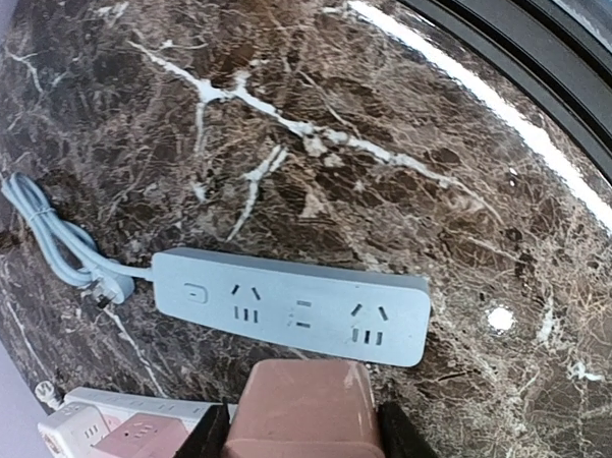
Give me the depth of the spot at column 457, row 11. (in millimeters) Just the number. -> 152
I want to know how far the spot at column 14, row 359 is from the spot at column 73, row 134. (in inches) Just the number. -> 18.1
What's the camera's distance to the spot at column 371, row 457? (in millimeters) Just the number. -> 70
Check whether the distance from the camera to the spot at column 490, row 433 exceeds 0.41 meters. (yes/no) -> No
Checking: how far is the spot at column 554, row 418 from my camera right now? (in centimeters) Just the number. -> 16.4
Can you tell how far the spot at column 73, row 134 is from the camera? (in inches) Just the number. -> 10.6
